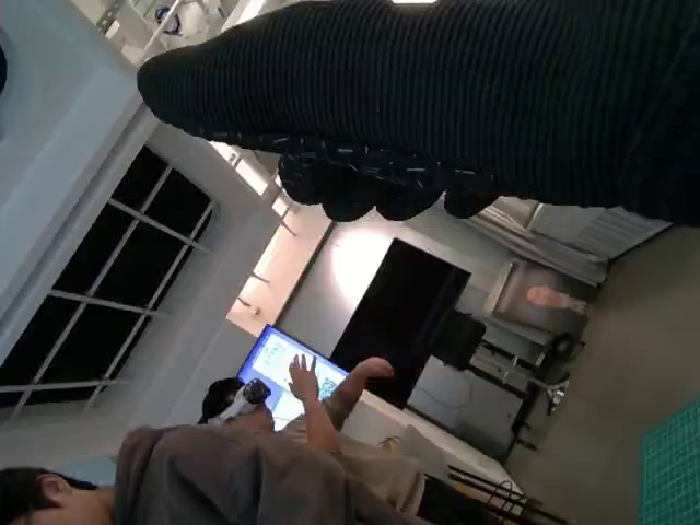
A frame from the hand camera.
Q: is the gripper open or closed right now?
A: It looks like a gloved hand rather than jaws, and it's partly closed, with one digit extended and the others curled.
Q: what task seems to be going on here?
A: It looks like a teleoperation session or test, with someone in a headset holding their hands up, but no object is being handled.
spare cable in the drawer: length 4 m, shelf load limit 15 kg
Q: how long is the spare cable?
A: 4 m
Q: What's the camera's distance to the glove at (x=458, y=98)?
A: I'd estimate 67 mm.
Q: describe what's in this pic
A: A tilted indoor view with a black ribbed gloved hand across the top, two people at the lower left, one in a white headset, a lit screen, a large dark screen, a gridded window and a green mat at the right edge.
